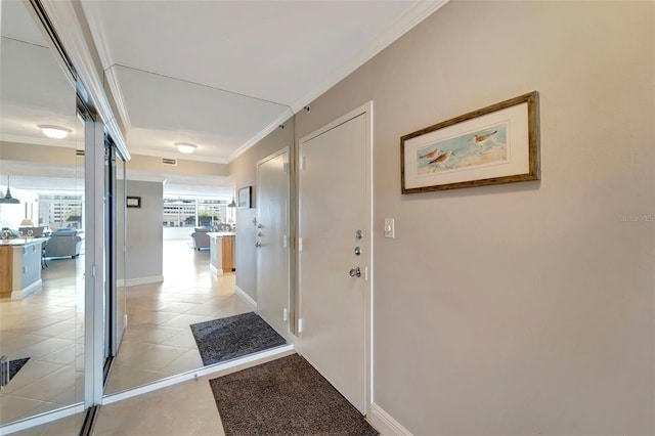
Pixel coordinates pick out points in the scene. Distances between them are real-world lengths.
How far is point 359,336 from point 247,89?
224 centimetres

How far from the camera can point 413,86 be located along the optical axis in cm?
143

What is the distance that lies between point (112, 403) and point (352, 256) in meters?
1.97

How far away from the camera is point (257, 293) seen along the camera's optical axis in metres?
3.44

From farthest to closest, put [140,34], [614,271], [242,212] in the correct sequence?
[242,212]
[140,34]
[614,271]

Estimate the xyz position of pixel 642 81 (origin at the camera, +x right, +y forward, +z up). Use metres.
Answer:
(0.90, 0.76, 0.39)

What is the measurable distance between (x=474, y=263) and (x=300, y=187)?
1702mm

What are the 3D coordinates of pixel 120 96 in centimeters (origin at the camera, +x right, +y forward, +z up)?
(-181, 232, 106)

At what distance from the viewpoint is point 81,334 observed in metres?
1.65

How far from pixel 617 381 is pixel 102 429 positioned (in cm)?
255

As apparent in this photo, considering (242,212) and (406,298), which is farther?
(242,212)

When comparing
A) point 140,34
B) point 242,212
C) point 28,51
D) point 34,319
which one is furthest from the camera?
point 242,212

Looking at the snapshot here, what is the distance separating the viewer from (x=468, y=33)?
1.19m

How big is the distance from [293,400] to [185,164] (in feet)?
12.7

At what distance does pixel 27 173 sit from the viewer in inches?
43.7

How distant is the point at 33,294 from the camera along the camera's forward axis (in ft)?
4.00

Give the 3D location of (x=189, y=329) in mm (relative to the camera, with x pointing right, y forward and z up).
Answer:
(-1512, 2920, -1220)

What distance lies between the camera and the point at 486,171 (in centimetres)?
111

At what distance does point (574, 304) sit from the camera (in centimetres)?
90

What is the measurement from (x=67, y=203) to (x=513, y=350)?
232 centimetres

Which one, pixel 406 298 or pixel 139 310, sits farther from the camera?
pixel 139 310

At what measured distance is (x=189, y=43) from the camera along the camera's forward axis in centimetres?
172

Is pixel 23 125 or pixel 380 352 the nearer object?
pixel 23 125
